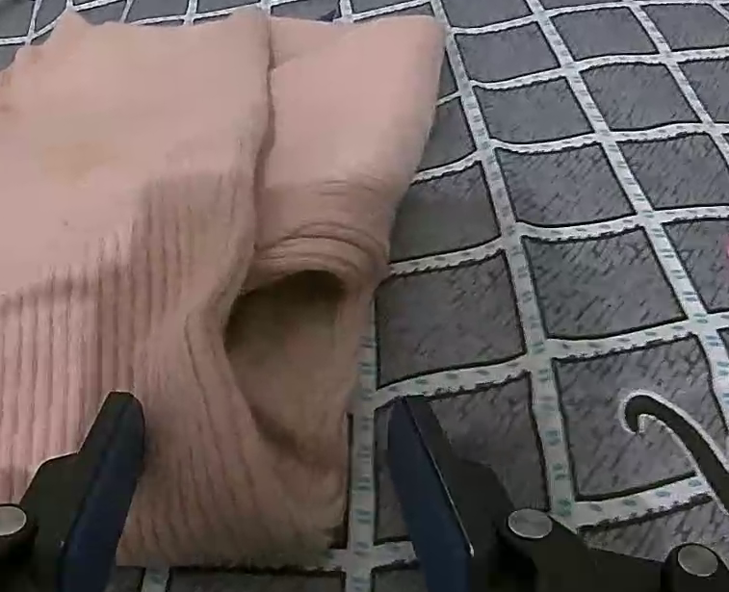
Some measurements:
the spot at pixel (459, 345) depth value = 5.4 inches
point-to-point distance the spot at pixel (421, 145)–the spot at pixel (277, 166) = 1.7 inches
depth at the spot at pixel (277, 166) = 6.2 inches
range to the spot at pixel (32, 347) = 4.6 inches
